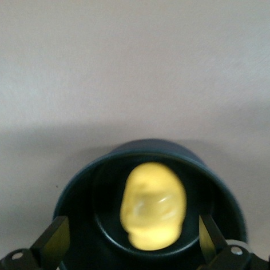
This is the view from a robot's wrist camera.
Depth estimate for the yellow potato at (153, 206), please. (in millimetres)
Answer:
222
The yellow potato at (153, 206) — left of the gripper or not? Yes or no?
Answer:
No.
